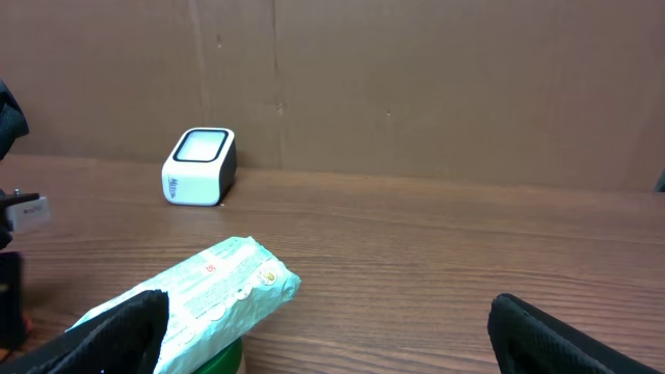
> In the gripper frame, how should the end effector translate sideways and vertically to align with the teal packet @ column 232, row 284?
60 millimetres left, 69 millimetres down.
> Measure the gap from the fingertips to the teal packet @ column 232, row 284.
128 millimetres.
